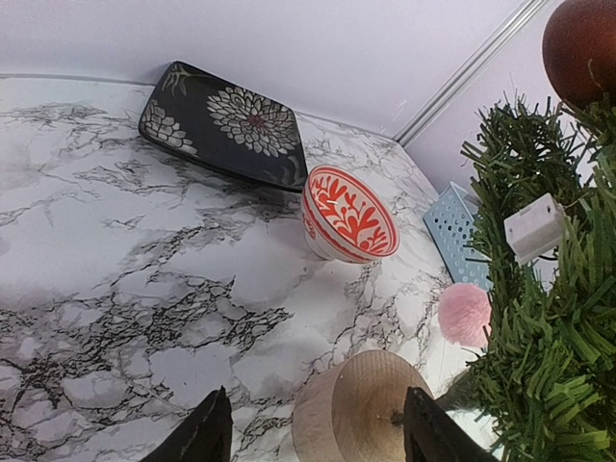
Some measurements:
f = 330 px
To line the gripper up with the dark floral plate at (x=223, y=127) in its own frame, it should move 11.0 centimetres to the left and 5.5 centimetres up.
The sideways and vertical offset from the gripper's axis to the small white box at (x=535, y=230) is 9.0 centimetres to the right and 4.3 centimetres up.
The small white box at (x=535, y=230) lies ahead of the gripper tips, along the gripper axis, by 4.1 centimetres.
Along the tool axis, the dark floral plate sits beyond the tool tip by 32.1 centimetres.
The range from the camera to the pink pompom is 25.5 centimetres.
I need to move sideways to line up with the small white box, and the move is 9.0 centimetres to the right.
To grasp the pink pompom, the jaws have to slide right.
